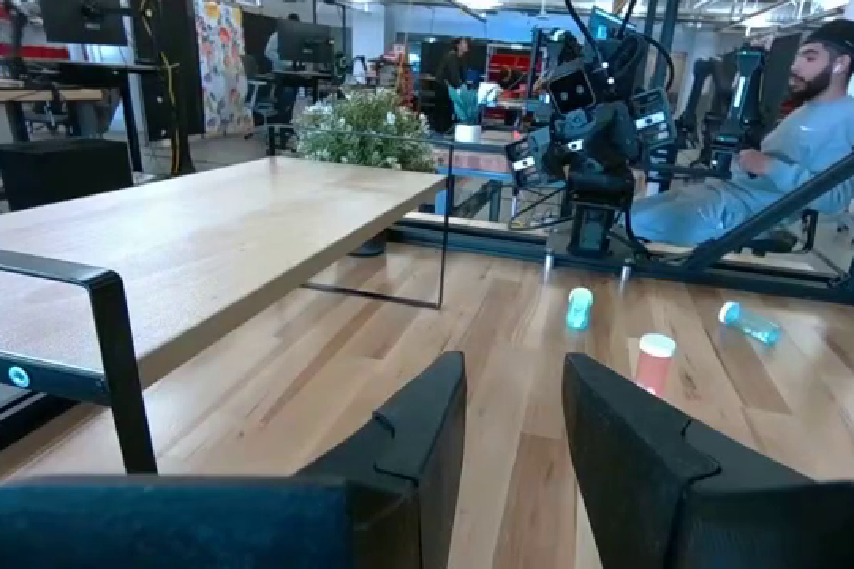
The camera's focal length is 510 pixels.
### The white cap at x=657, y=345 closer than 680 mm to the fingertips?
yes

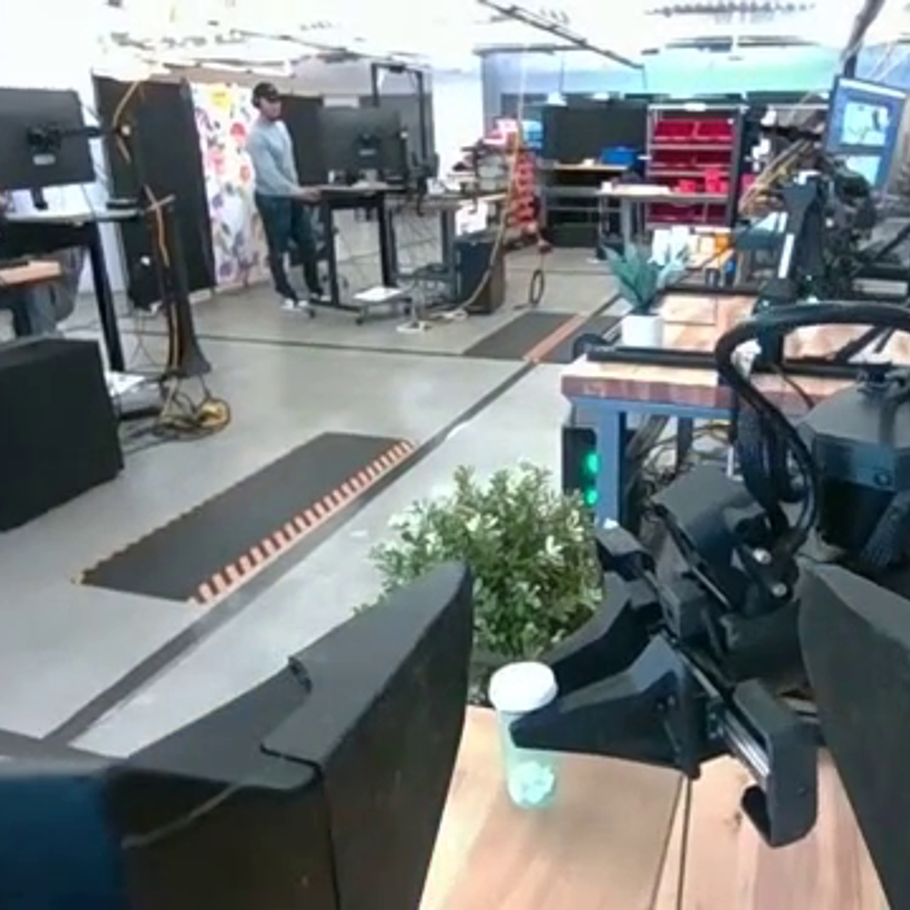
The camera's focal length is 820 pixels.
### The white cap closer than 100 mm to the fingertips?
no

